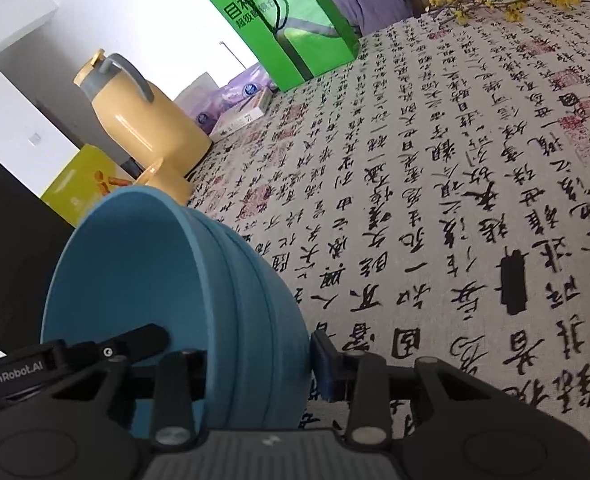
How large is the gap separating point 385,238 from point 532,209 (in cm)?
11.2

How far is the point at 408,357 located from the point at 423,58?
409 mm

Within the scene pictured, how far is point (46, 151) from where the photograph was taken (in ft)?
7.086

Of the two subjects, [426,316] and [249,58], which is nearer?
[426,316]

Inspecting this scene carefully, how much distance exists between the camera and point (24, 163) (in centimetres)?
198.0

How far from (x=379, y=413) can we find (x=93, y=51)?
12.726 ft

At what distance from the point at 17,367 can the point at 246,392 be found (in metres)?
0.116

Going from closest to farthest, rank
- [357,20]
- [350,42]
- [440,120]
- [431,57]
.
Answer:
[440,120], [431,57], [350,42], [357,20]

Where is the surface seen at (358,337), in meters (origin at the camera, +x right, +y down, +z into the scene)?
(0.041, 0.061, 0.203)

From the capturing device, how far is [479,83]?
29.3cm

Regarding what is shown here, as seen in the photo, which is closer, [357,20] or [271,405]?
[271,405]

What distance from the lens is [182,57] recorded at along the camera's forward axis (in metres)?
2.656

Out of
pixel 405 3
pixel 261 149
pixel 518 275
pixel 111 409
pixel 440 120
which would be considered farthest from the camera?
pixel 405 3

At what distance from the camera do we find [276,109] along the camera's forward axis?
58.0 centimetres

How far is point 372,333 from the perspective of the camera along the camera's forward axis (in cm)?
19.8

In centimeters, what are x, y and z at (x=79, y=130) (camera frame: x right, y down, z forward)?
(-277.2, -147.7, 353.2)

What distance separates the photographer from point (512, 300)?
0.515 ft

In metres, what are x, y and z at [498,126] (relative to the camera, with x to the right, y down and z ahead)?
(0.180, -0.102, 0.243)

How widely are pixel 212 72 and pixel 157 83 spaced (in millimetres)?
637

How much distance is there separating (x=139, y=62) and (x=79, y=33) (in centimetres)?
83.8

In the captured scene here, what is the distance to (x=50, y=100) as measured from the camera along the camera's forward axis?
314.2 centimetres

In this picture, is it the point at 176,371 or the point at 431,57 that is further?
the point at 431,57

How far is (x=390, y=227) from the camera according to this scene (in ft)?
0.811
